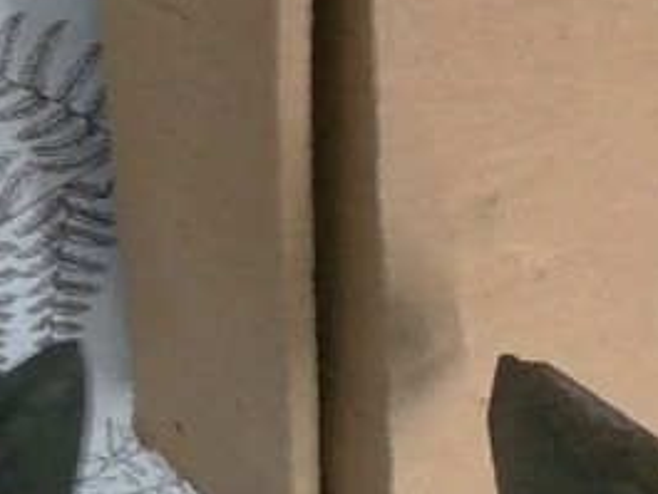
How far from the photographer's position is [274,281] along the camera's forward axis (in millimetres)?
135

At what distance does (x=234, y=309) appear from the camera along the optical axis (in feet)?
0.485

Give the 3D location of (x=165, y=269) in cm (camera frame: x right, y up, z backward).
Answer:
(-2.6, -0.4, -16.9)

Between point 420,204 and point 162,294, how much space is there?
0.180 feet

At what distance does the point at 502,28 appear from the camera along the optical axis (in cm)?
13.5

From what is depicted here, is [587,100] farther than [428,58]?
Yes

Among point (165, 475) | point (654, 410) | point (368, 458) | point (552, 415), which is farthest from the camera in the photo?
point (165, 475)

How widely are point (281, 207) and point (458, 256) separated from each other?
0.027m

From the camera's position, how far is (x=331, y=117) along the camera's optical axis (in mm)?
129

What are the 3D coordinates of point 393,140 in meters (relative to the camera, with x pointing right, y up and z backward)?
(0.008, 0.013, -0.129)

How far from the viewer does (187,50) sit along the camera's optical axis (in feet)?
0.463

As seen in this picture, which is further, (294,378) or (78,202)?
(78,202)

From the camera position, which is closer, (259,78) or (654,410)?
(259,78)

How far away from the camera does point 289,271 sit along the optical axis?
133mm

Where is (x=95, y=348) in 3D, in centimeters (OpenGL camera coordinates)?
(-4.9, -2.1, -22.0)

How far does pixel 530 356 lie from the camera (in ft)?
0.523

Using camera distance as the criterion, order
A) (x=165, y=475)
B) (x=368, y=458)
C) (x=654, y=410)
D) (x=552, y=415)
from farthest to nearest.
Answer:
(x=165, y=475)
(x=654, y=410)
(x=368, y=458)
(x=552, y=415)

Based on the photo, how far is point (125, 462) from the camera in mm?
236

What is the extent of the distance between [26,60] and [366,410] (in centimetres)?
9.4

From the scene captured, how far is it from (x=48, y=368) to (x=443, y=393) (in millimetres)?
53

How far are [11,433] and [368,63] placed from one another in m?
0.058

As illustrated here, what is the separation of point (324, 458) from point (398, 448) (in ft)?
0.040

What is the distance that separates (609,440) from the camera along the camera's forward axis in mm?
108
